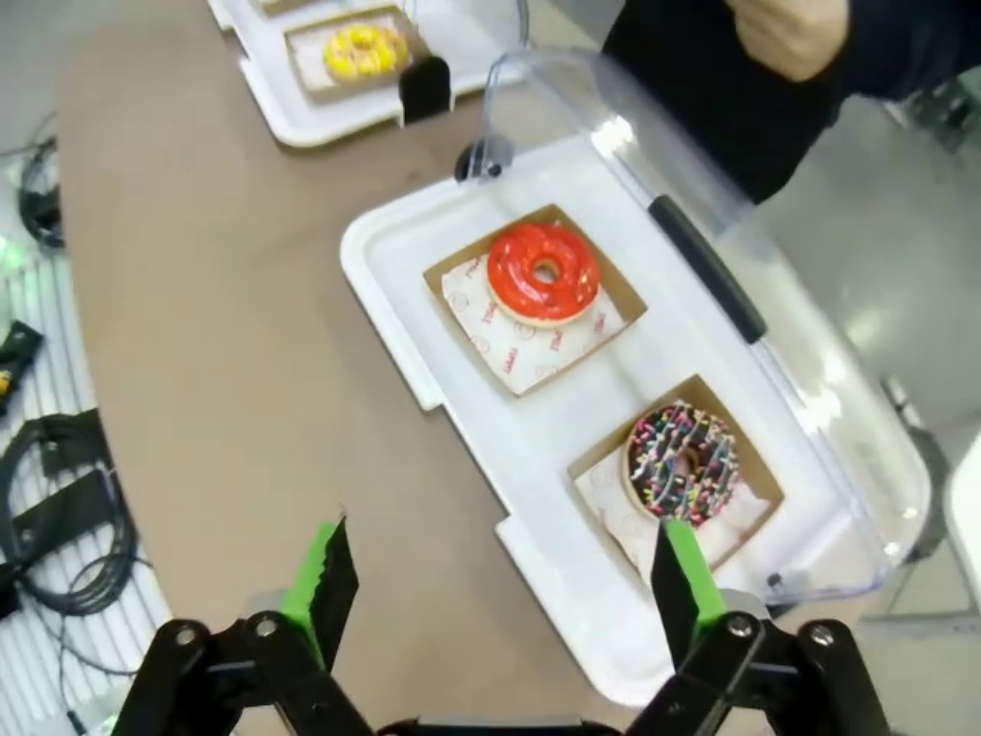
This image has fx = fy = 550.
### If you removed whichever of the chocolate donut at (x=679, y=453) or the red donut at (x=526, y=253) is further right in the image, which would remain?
The red donut

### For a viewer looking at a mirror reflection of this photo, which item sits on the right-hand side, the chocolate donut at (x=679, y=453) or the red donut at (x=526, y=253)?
The red donut

